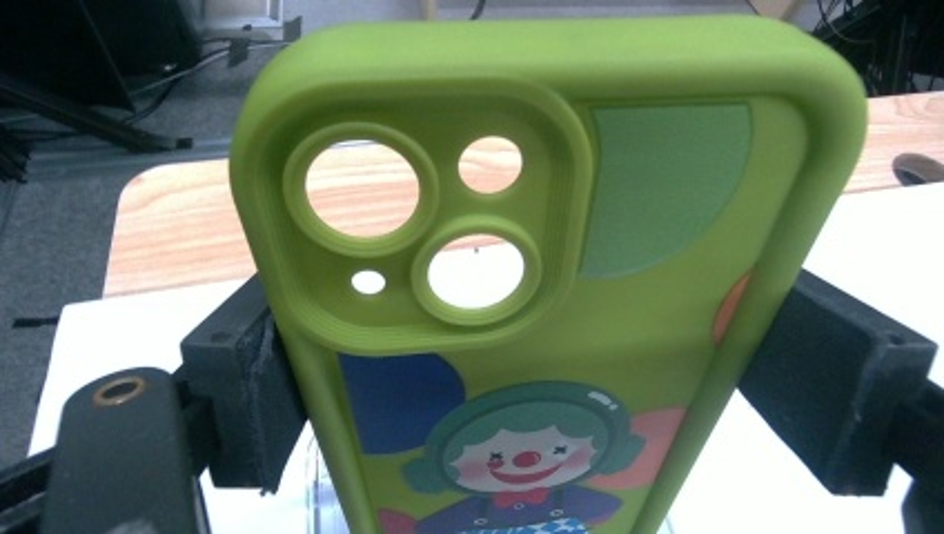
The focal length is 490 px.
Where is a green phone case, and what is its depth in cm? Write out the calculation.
Pixel: (557, 277)
Edge pixels: (261, 274), (798, 274)
Apparent size = 798 - 261 = 537 px
Actual size ≈ 7.5 cm
Distance = focal length * actual size / apparent size = 490 * 7.5 / 537 = 6.8 cm
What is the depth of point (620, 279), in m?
0.068
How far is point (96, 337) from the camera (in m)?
0.225
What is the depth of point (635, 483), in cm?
10.1
